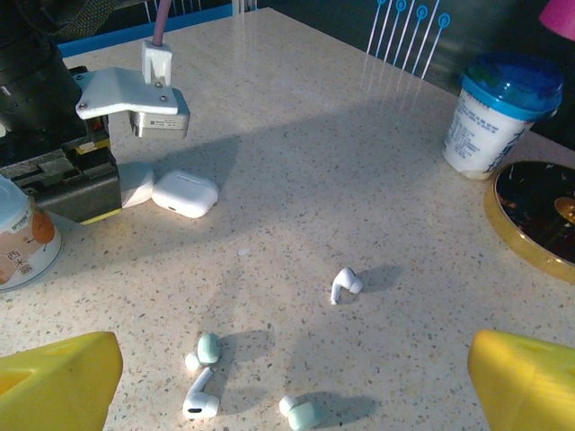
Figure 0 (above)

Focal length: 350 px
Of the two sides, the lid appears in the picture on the right.
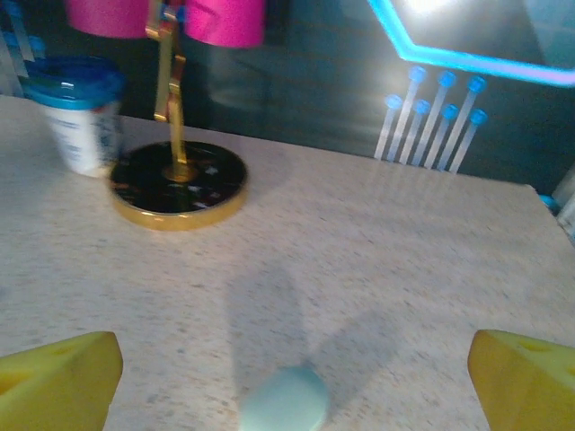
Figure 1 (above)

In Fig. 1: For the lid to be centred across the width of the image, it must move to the right.
